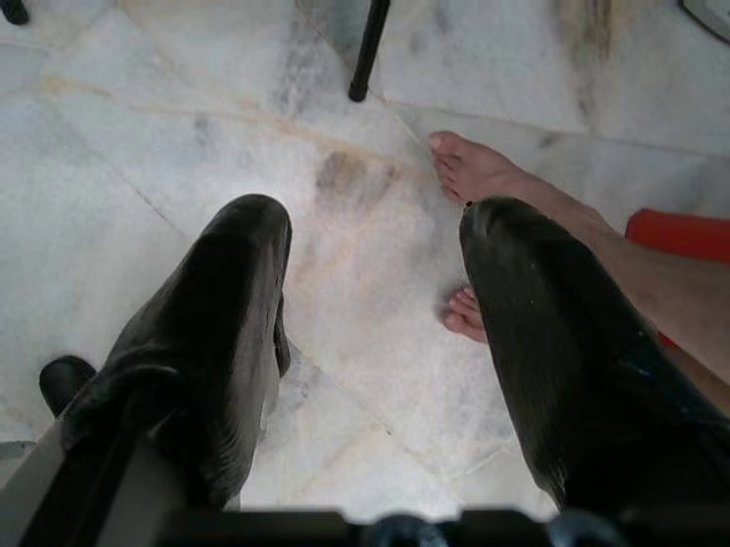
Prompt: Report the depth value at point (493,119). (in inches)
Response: 26.7 in

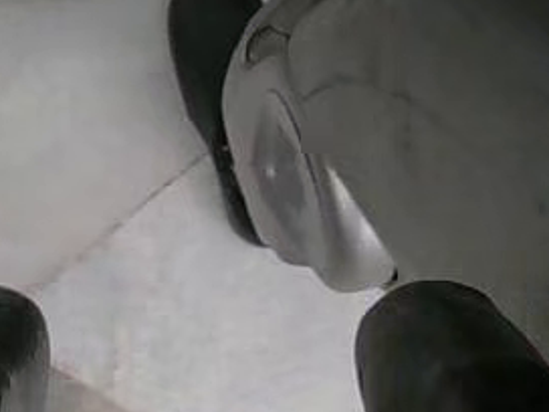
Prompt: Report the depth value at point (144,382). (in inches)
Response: 24.5 in

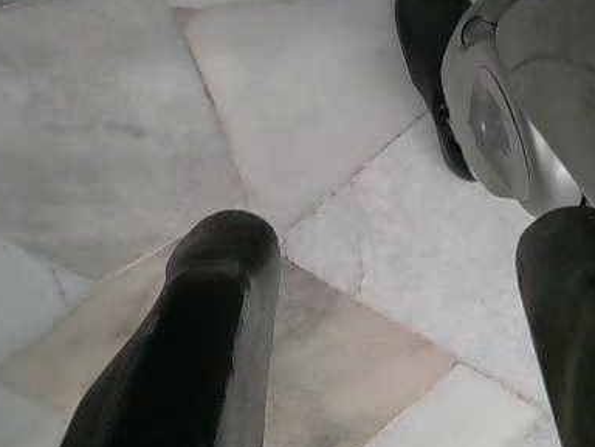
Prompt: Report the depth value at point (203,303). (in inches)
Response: 3.0 in

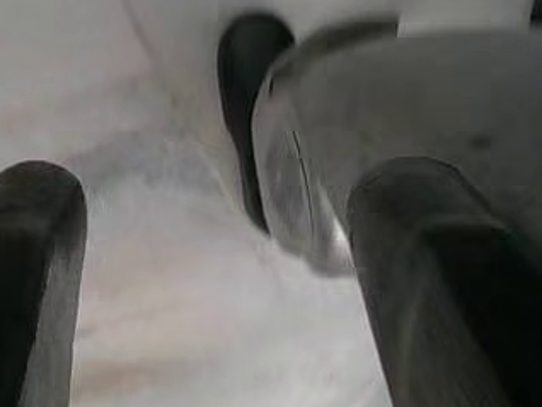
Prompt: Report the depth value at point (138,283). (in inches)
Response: 25.4 in

